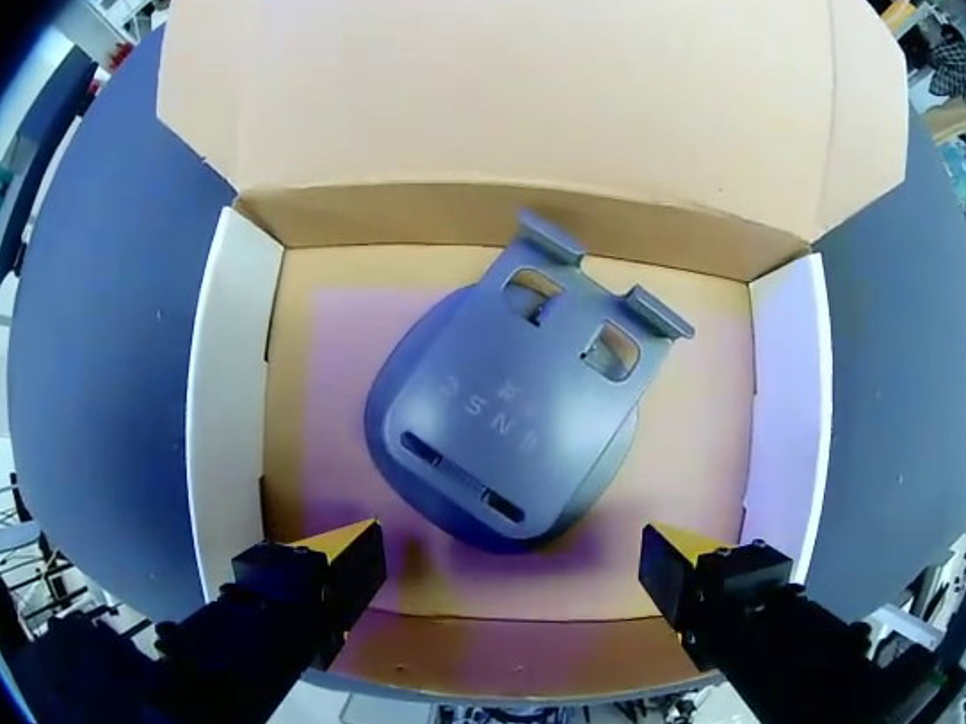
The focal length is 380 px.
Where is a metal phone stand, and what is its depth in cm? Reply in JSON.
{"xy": [506, 431], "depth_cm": 10.1}
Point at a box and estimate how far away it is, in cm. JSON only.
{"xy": [235, 418], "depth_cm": 10.6}
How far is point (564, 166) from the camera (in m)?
0.080
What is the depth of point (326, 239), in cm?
11.3
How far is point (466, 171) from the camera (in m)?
0.083
